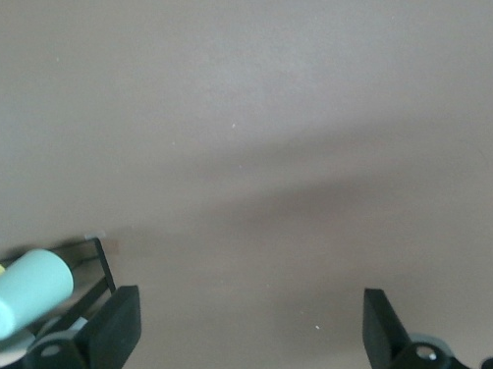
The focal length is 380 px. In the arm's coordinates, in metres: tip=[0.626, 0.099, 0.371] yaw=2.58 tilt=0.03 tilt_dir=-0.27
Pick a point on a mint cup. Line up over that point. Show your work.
Mint cup: pixel (23, 292)
Spot straight below the gripper: (277, 168)
Gap right in the image ≈ -0.280 m
Gap up in the image ≈ -0.116 m
Image right, in the arm's axes = (cos(yaw), sin(yaw)) = (cos(2.58), sin(2.58)) = (-0.846, 0.533)
Image up, in the arm's axes = (-sin(yaw), cos(yaw)) = (-0.533, -0.846)
Move = gap right · image right + gap up · image up = -0.280 · (-0.846, 0.533) + (-0.116) · (-0.533, -0.846) = (0.299, -0.051) m
Target = tip + move = (0.626, 0.099) + (0.299, -0.051) = (0.925, 0.048) m
Length of the move = √(0.299² + (-0.051)²) = 0.303 m
Lined up already (within 0.02 m)? 0.303 ≥ 0.02, so no
